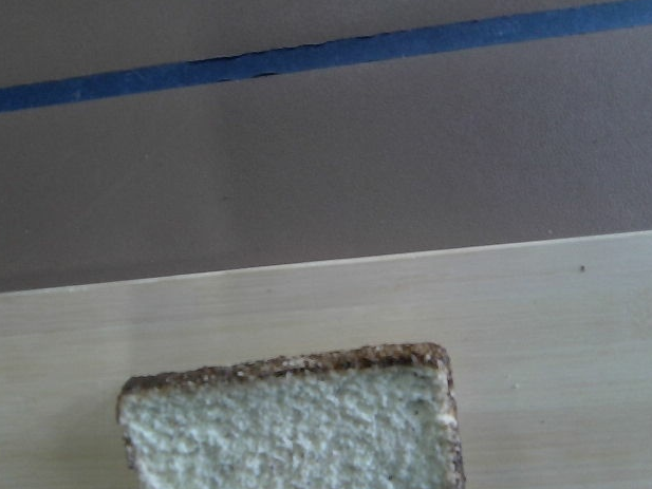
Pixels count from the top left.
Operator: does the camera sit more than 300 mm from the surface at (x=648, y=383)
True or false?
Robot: false
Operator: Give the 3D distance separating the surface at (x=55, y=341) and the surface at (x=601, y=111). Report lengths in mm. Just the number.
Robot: 216
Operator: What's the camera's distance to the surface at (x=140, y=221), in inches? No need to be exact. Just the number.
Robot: 8
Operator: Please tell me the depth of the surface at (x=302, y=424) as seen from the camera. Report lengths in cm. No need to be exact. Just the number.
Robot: 16
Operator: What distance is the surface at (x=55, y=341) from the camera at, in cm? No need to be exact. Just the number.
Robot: 18
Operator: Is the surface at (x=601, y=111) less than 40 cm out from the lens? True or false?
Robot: true
